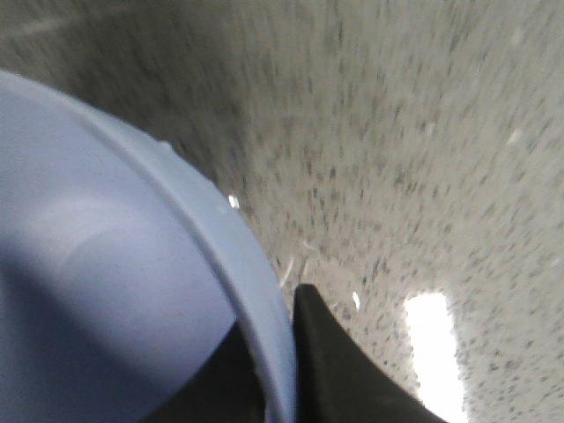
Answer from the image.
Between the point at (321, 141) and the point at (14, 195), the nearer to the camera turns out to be the point at (14, 195).
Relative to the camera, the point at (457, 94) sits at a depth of eighteen centimetres.
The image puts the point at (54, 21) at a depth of eighteen centimetres.
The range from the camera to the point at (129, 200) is thirteen centimetres.
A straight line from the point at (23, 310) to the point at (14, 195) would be four centimetres long.
